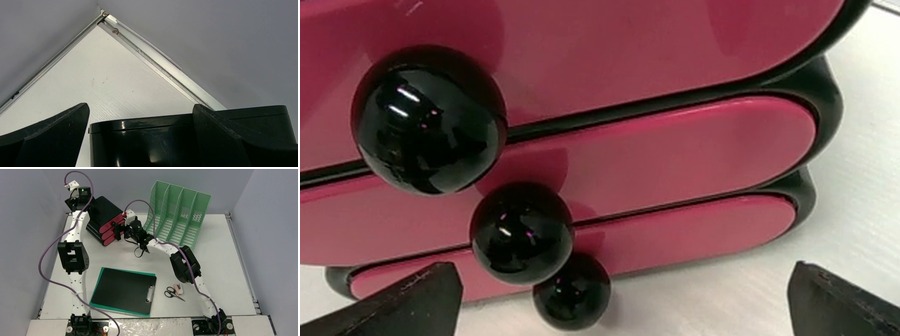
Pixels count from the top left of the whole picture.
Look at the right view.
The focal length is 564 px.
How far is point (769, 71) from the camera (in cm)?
13.4
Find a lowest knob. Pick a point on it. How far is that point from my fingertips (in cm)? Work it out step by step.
Where the fingertips would meet: at (619, 274), depth ≈ 14.9 cm
Lowest knob: at (570, 292), depth ≈ 19.9 cm
Forward = object depth − fingertip depth = 19.9 − 14.9 = 5.0 cm
Right of the fingertips ≈ -1.8 cm
Down from the fingertips ≈ 1.4 cm
Distance = √(forward² + right² + down²) = √(5.0² + (-1.8)² + 1.4²) = 5.5 cm
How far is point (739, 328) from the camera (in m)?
0.233
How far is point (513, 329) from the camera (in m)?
0.249
